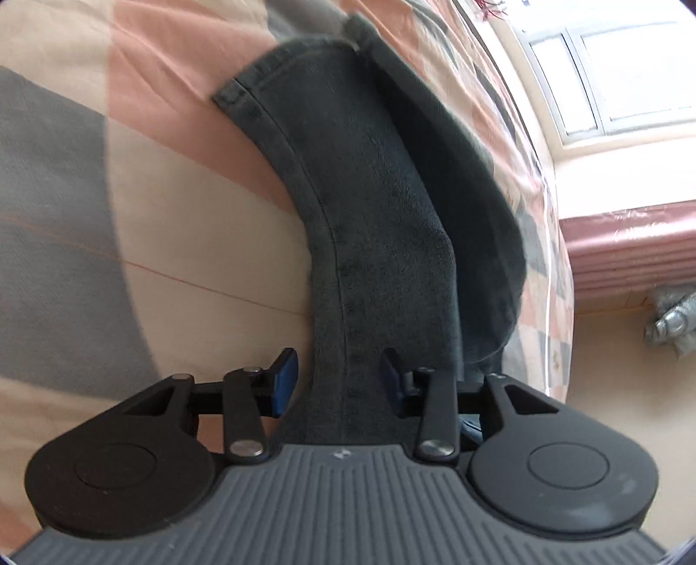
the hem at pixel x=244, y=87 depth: 14.0 cm
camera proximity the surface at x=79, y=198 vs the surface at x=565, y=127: The surface at x=79, y=198
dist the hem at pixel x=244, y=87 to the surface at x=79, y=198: 9.8 cm
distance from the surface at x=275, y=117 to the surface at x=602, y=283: 190.3 cm
